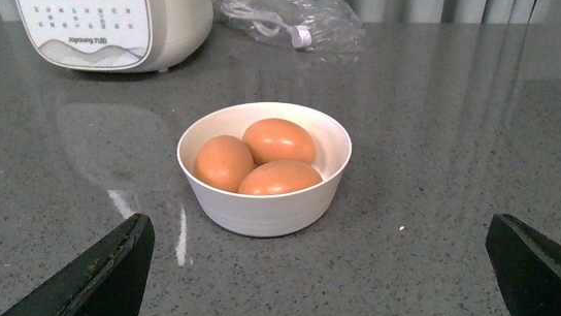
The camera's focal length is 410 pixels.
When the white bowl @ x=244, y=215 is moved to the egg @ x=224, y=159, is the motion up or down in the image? up
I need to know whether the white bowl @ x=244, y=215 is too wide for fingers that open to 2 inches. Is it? yes
